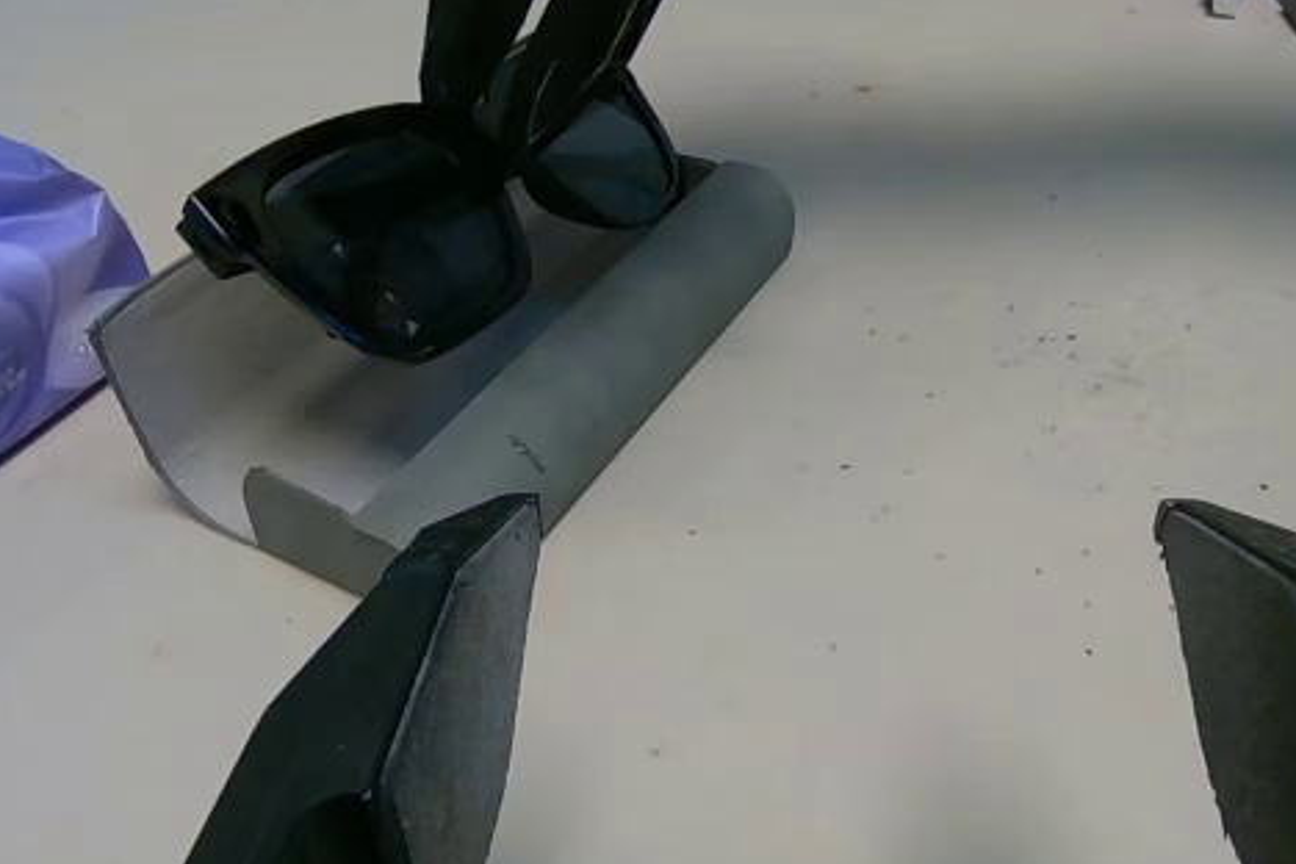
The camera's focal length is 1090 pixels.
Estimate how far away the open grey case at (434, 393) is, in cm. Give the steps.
Actual size ≈ 13.2 cm
Edges: (144, 451), (715, 338)
Apparent size = √((715 - 144)² + (451 - 338)²) = 582 px
Distance = focal length · actual size / apparent size = 1090 · 13.2 / 582 = 24.7 cm
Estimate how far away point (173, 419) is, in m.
0.235
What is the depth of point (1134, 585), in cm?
21.2
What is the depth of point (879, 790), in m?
0.183
